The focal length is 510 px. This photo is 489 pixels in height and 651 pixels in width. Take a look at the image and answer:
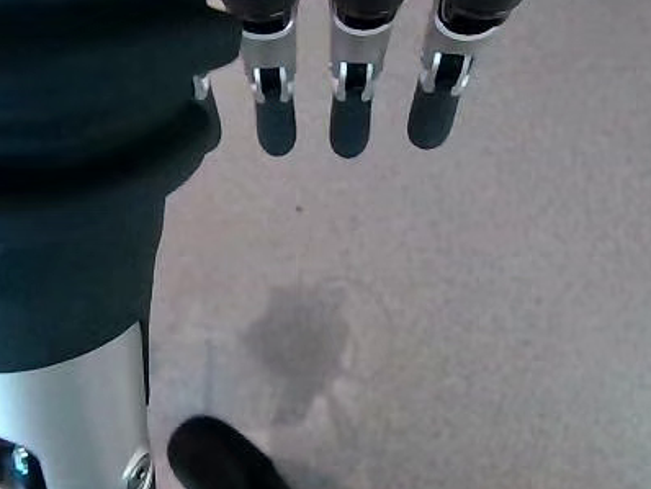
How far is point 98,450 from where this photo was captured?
88 millimetres

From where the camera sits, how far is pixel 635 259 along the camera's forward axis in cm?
54.5

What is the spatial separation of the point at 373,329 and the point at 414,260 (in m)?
0.084

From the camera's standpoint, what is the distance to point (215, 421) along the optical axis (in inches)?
19.51

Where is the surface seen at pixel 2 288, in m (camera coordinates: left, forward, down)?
(0.041, 0.063, 0.006)

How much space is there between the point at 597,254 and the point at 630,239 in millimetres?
38

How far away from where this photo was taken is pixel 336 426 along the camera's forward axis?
494mm

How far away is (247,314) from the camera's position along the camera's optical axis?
0.524 meters

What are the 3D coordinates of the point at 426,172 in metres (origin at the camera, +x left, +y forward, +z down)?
(-0.109, 0.571, -0.079)

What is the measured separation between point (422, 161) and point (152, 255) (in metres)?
0.523

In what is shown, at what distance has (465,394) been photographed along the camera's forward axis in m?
0.504

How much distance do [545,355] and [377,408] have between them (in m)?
0.173

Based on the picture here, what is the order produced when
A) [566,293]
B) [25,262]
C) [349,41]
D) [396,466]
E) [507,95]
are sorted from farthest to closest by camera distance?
1. [507,95]
2. [566,293]
3. [396,466]
4. [349,41]
5. [25,262]

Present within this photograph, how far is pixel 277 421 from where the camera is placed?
495 millimetres

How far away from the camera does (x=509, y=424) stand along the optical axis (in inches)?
19.55

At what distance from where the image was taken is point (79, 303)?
0.070 metres

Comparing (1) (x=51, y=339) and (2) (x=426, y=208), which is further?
(2) (x=426, y=208)

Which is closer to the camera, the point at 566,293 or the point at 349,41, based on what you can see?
the point at 349,41

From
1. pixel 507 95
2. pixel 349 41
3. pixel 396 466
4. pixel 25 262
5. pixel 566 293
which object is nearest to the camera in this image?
pixel 25 262

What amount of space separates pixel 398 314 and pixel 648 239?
27.0cm

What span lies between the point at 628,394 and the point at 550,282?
0.410ft

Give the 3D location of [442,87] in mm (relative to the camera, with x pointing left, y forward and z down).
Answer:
(-38, 171, -51)

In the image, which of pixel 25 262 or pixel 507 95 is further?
pixel 507 95
